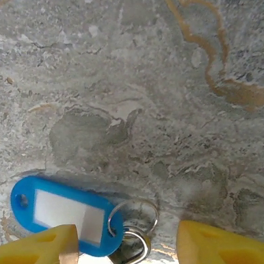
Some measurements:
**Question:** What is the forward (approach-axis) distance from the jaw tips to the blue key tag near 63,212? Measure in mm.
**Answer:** Looks like 9 millimeters.

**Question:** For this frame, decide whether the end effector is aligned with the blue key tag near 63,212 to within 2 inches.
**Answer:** Yes

